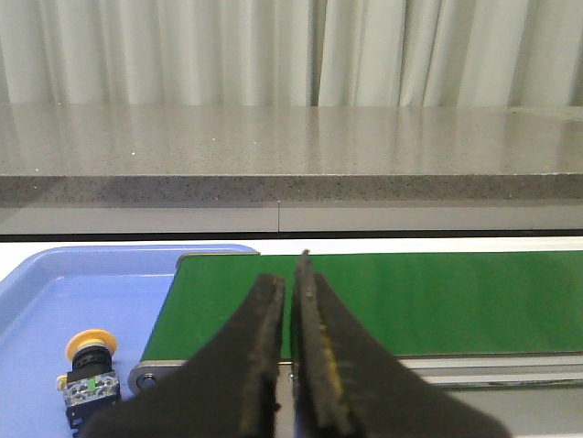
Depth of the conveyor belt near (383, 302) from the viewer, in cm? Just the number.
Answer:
36.7
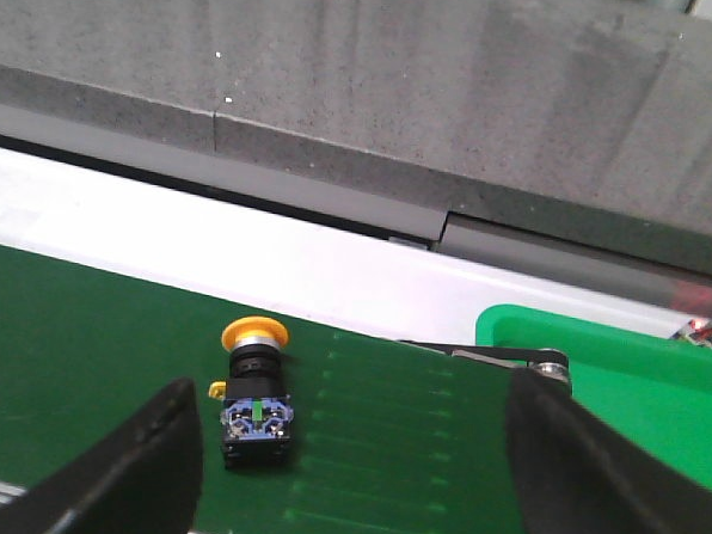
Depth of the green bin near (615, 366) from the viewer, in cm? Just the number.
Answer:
48.5
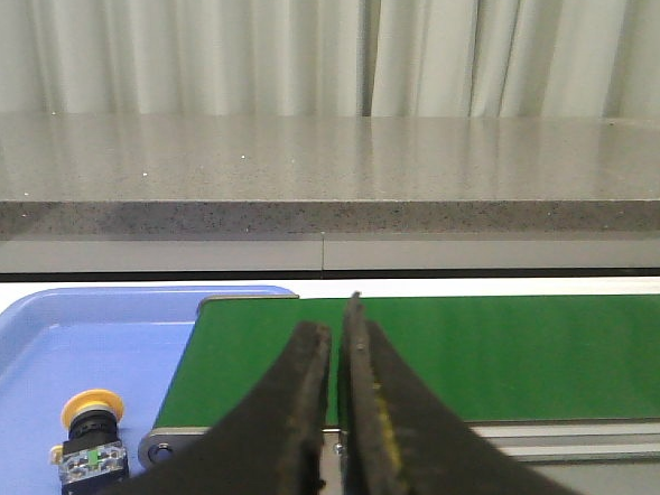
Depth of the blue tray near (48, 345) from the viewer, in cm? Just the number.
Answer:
50.2
